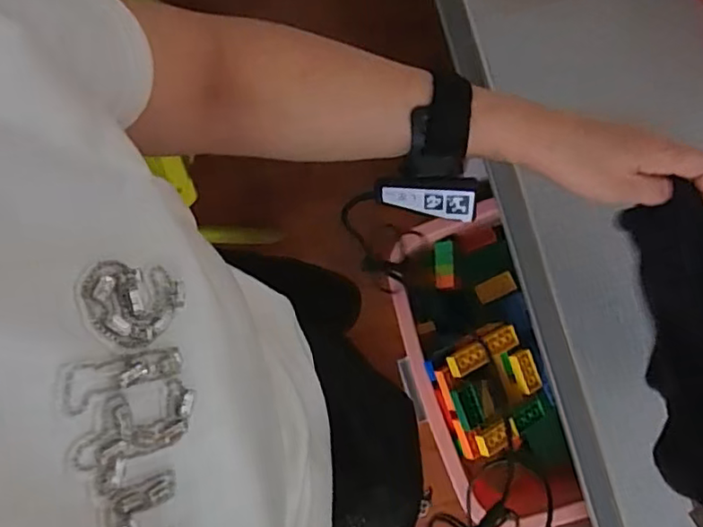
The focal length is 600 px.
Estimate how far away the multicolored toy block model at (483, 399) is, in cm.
94.7
